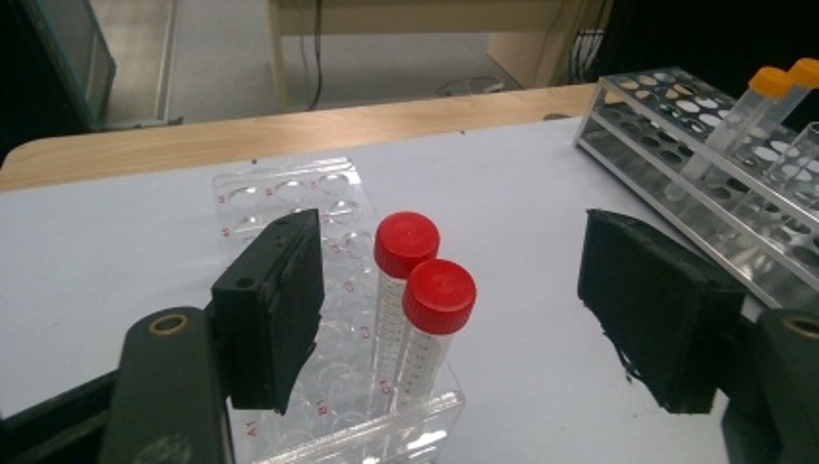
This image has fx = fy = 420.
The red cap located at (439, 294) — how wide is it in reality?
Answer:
It's about 2.0 centimeters across.
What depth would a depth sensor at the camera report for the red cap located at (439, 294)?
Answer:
12.1 centimeters.
